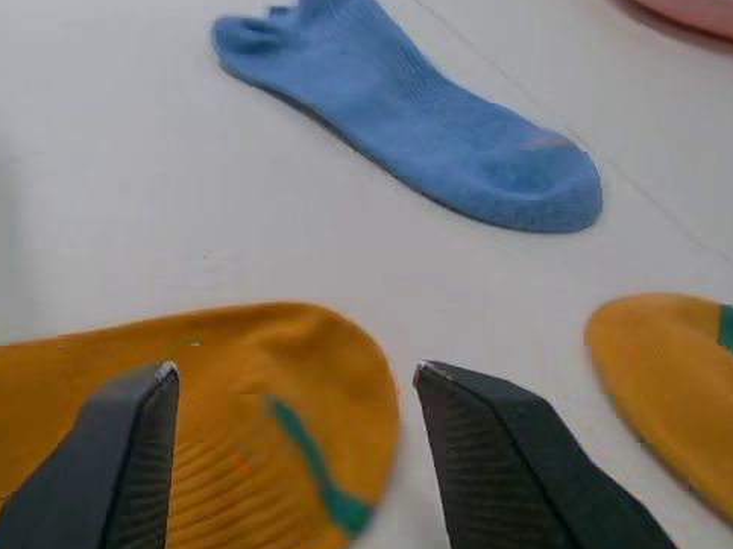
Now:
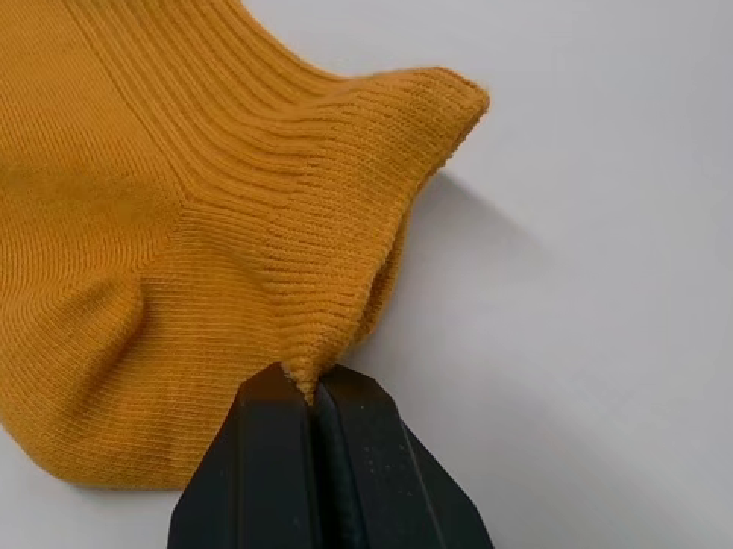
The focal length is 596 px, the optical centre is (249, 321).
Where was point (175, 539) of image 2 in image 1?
on the gripper
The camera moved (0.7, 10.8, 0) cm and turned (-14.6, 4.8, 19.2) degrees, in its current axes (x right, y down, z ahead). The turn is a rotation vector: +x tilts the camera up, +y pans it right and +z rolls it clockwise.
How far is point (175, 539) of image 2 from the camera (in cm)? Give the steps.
Same point in image 1: it moves with the camera, so can't triangulate
Depth by eye ≈ 6.2 cm
